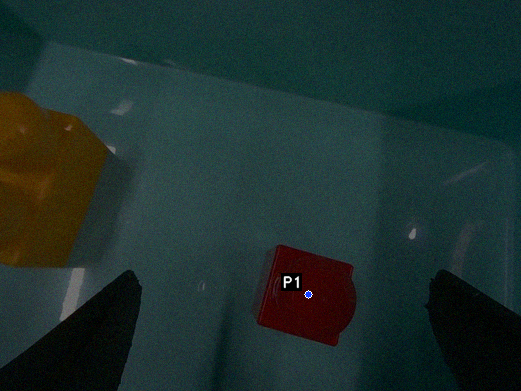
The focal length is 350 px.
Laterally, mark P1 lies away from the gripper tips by 1 centimetre to the right.
